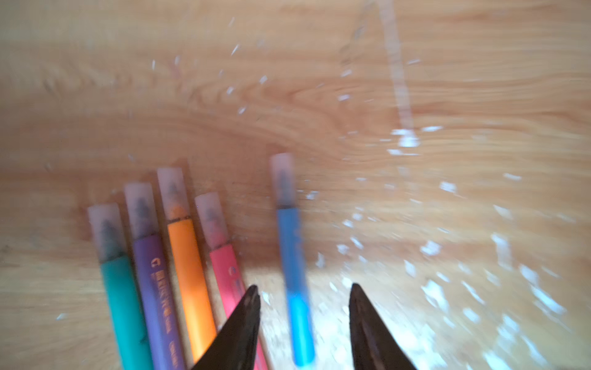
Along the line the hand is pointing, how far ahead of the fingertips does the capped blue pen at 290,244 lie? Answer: roughly 45 mm
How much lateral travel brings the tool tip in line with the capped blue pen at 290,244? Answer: left: 6 mm
